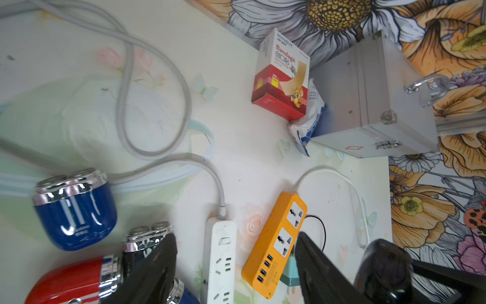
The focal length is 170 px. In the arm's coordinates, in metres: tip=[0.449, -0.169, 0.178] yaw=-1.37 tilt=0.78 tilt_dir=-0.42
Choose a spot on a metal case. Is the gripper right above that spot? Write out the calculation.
Metal case: at (368, 92)
Where the gripper would land: (178, 200)
Offset right in the image ≈ 0.285 m
Offset up in the image ≈ 0.162 m
Image right, in the arm's axes = (cos(yaw), sin(yaw)) = (cos(-1.37), sin(-1.37)) = (0.199, -0.980)
Image up, in the arm's axes = (-sin(yaw), cos(yaw)) = (0.980, 0.199)
Move = offset right × image right + offset up × image up = 0.285 × (0.199, -0.980) + 0.162 × (0.980, 0.199) = (0.215, -0.247) m
New position = tip + move = (0.449, -0.169) + (0.215, -0.247) = (0.664, -0.416) m
Distance to move = √(0.215² + (-0.247)²) = 0.327 m
Lined up (within 0.02 m)? 0.327 ≥ 0.02, so no
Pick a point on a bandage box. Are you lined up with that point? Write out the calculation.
Bandage box: at (281, 76)
Where the gripper would land: (178, 200)
Offset right in the image ≈ 0.169 m
Offset up in the image ≈ 0.203 m
Image right, in the arm's axes = (cos(yaw), sin(yaw)) = (cos(-1.37), sin(-1.37)) = (0.199, -0.980)
Image up, in the arm's axes = (-sin(yaw), cos(yaw)) = (0.980, 0.199)
Move = offset right × image right + offset up × image up = 0.169 × (0.199, -0.980) + 0.203 × (0.980, 0.199) = (0.233, -0.125) m
New position = tip + move = (0.449, -0.169) + (0.233, -0.125) = (0.682, -0.294) m
Distance to move = √(0.233² + (-0.125)²) = 0.264 m
Lined up (within 0.02 m)? 0.264 ≥ 0.02, so no
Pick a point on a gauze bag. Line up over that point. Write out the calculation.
Gauze bag: at (307, 123)
Where the gripper would land: (178, 200)
Offset right in the image ≈ 0.229 m
Offset up in the image ≈ 0.125 m
Image right, in the arm's axes = (cos(yaw), sin(yaw)) = (cos(-1.37), sin(-1.37)) = (0.199, -0.980)
Image up, in the arm's axes = (-sin(yaw), cos(yaw)) = (0.980, 0.199)
Move = offset right × image right + offset up × image up = 0.229 × (0.199, -0.980) + 0.125 × (0.980, 0.199) = (0.168, -0.200) m
New position = tip + move = (0.449, -0.169) + (0.168, -0.200) = (0.617, -0.369) m
Distance to move = √(0.168² + (-0.200)²) = 0.261 m
Lined up already (within 0.02 m)? 0.261 ≥ 0.02, so no
